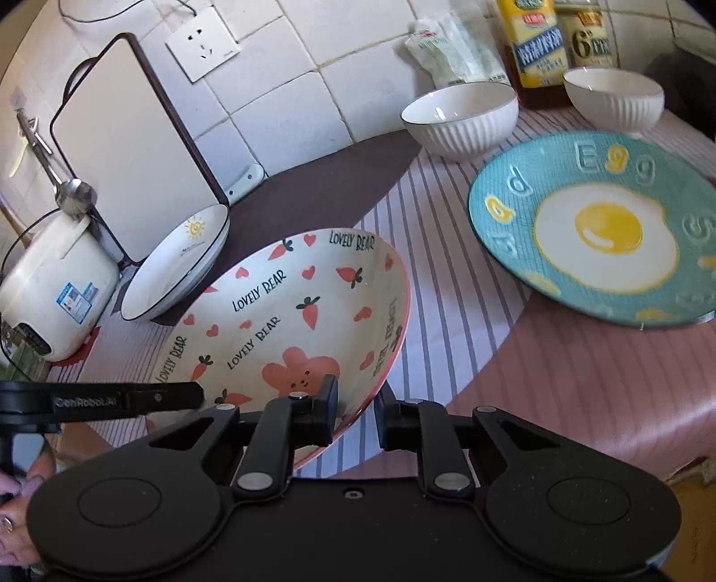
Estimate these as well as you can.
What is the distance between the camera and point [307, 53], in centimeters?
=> ~33.9 centimeters
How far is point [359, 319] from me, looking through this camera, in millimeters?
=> ~188 millimeters
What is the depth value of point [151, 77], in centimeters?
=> ~31.4 centimeters
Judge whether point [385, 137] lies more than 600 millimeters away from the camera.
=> Nope
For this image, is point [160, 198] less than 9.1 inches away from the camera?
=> Nope
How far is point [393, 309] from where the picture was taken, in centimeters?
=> ~16.9 centimeters
